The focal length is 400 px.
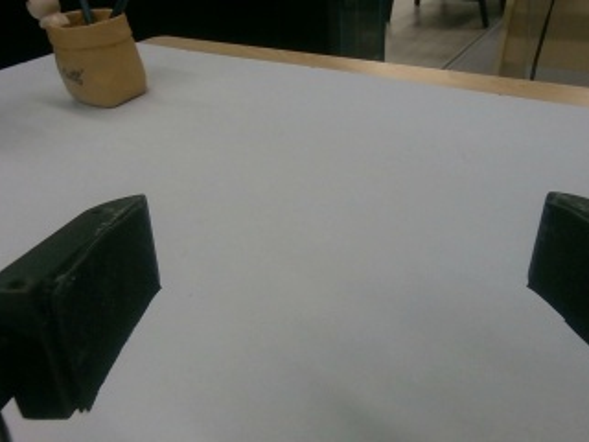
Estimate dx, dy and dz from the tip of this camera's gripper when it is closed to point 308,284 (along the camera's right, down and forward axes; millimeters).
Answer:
(-7, 25, 89)

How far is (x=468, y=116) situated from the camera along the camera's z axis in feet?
1.059

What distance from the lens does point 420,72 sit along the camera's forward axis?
18.15 inches

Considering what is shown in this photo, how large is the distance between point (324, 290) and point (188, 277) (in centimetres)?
7.3

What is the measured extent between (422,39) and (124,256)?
320.4 cm

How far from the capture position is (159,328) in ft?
0.624

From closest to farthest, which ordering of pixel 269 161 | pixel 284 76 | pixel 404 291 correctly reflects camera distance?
pixel 404 291, pixel 269 161, pixel 284 76

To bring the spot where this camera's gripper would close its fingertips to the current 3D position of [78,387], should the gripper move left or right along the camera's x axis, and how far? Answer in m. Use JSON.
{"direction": "left", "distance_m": 0.048}

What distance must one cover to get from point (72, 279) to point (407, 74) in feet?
1.540

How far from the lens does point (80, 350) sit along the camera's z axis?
0.212ft

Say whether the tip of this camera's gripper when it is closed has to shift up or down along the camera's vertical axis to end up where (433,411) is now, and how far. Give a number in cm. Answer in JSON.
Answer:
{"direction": "down", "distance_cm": 6.4}

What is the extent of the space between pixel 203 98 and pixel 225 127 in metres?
0.079

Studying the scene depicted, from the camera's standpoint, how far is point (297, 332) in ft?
0.590

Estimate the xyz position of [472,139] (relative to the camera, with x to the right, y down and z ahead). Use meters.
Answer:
(0.134, -0.062, 0.294)

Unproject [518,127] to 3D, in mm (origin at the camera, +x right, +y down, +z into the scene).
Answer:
(173, -72, 299)

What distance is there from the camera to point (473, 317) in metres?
0.173

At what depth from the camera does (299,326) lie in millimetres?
182

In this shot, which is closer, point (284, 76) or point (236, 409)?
point (236, 409)

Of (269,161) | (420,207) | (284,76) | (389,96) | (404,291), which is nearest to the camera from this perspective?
(404,291)

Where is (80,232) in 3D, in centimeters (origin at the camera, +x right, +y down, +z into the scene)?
(-3.8, 0.2, 7.3)

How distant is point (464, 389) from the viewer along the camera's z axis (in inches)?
5.86

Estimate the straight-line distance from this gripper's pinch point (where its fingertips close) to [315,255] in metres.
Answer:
0.106

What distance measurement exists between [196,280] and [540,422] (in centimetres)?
16.2

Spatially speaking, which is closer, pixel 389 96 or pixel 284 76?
pixel 389 96

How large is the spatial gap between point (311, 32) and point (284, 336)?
149.9 centimetres

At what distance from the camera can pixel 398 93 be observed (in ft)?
1.232

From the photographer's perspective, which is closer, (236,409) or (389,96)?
(236,409)
